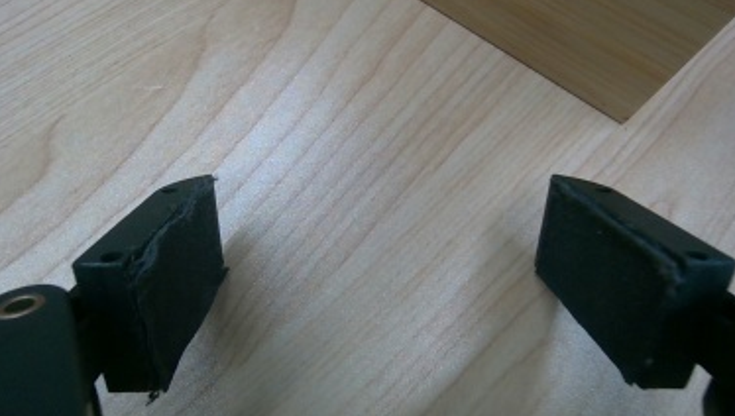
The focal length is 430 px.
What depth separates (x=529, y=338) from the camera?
0.316 ft

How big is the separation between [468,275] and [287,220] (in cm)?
4.5

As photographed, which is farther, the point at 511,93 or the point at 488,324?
the point at 511,93

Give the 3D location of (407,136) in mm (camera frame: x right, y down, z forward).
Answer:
(11, -19, 116)

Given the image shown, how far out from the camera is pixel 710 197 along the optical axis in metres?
0.11

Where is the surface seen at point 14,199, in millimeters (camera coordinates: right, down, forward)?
(-89, -2, 104)

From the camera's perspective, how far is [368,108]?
0.391ft

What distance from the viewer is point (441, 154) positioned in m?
0.11

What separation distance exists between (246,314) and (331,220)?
0.03m

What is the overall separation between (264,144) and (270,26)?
4.2cm

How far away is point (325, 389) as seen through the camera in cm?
9.0

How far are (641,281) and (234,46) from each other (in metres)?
0.12

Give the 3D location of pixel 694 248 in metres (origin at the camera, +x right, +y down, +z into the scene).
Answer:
(0.048, 0.006, 0.063)

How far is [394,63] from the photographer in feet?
0.41

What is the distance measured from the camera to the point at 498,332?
0.316ft

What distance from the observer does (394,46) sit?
12.9cm

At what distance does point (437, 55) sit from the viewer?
12.8 cm

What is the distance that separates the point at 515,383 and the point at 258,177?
7.7 centimetres

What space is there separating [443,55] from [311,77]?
0.04 meters

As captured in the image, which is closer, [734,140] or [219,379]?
[219,379]
